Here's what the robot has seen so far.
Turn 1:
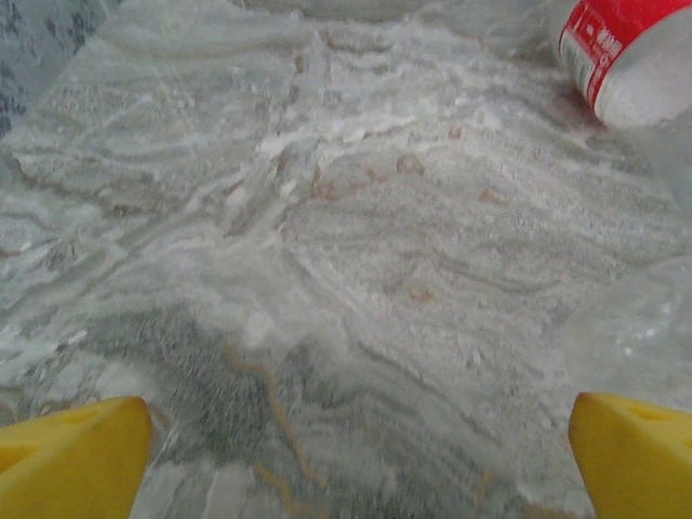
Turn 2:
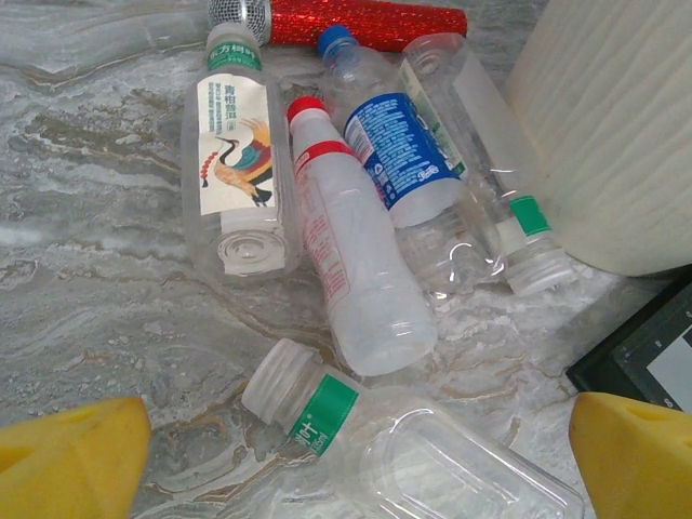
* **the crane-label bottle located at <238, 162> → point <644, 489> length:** 21.5 cm
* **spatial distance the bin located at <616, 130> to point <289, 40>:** 25.9 cm
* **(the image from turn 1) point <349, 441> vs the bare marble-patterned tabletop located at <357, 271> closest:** Point <349, 441>
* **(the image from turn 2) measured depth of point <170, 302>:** 25.0 cm
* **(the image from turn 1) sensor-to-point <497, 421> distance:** 14.1 cm
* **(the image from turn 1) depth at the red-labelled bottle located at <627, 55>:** 18.2 cm
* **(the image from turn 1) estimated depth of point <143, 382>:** 15.6 cm
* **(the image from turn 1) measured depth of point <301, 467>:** 13.6 cm
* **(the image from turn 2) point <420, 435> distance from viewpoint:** 18.9 cm
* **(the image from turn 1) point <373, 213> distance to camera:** 19.5 cm
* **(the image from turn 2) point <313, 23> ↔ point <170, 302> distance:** 25.4 cm
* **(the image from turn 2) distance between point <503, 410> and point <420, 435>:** 9.7 cm
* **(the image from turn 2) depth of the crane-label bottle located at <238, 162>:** 23.0 cm
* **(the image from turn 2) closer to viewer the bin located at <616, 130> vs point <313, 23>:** The bin located at <616, 130>
